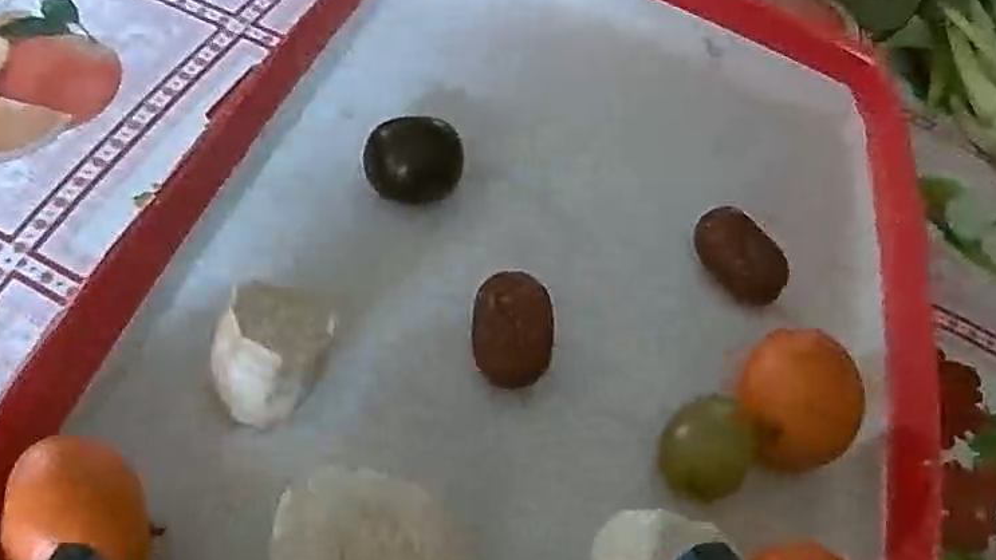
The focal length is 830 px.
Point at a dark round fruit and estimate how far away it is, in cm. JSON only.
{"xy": [412, 158], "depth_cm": 22.4}
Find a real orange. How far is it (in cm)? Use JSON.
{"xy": [69, 492], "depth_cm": 14.5}
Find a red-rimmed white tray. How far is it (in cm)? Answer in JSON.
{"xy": [619, 93], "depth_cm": 28.0}
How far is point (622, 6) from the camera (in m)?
0.306
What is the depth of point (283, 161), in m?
0.239
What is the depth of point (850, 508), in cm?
19.3
